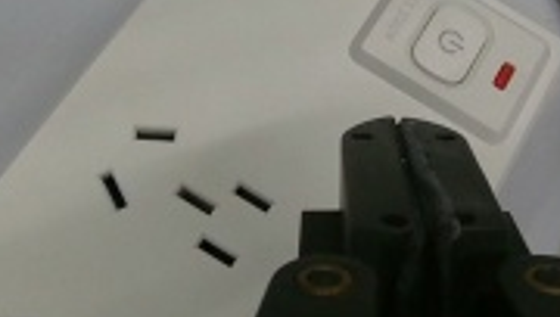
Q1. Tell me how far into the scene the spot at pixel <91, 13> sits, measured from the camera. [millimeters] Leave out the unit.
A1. 171

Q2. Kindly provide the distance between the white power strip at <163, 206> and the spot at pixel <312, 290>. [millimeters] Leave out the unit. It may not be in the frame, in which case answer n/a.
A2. 67

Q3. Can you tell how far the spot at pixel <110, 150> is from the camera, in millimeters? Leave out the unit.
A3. 137

